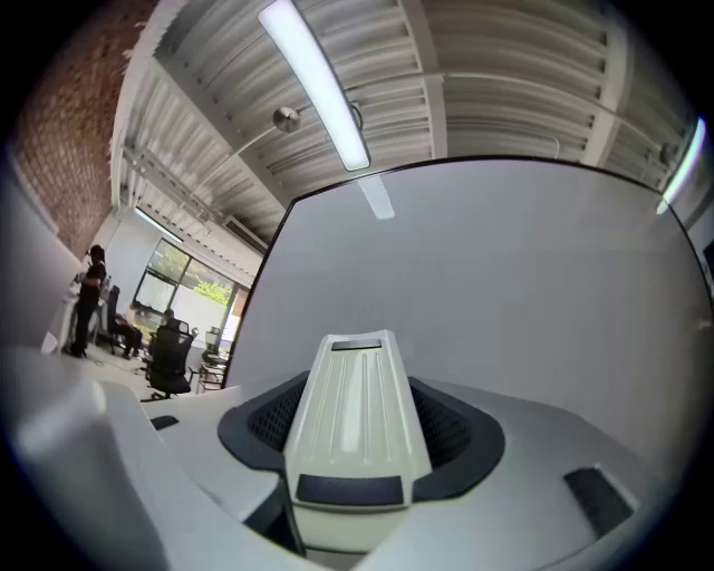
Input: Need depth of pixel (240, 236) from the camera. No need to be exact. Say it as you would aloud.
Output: eighty-three inches
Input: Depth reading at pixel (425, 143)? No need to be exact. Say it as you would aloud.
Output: forty-four inches
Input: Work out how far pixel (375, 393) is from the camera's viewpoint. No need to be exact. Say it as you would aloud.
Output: three inches
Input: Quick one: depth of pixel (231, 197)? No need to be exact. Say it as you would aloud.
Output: sixty-eight inches
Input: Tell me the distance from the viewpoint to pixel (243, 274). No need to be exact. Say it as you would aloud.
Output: one hundred forty-four inches
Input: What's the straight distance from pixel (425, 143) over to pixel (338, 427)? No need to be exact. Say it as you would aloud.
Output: sixty-eight inches
